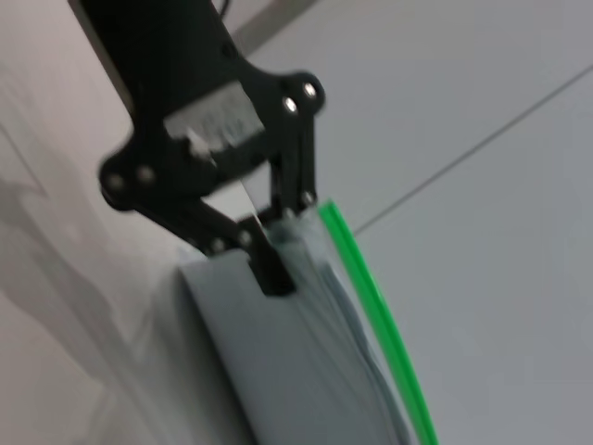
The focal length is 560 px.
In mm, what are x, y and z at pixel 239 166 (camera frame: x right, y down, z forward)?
(-19, -17, 165)

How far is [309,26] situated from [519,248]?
0.439 metres

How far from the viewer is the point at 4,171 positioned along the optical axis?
20.3 centimetres

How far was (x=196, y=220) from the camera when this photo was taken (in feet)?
0.552

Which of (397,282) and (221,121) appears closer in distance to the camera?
(221,121)

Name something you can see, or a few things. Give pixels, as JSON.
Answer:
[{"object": "zipper", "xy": [371, 307]}]

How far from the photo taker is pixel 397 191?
60.8 cm

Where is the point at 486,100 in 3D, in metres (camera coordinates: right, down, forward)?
(0.193, -0.130, 0.594)

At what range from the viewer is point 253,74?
0.545 feet

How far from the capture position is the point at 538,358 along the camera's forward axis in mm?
467

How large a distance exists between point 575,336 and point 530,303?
4.4cm

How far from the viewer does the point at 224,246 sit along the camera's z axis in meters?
0.172

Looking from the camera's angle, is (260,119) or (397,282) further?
(397,282)

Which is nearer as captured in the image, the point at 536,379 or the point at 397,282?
the point at 536,379

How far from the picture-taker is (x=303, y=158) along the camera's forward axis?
0.171 meters

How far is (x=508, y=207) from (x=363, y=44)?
1.000ft

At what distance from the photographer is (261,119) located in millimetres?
165

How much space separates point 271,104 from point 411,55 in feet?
1.807
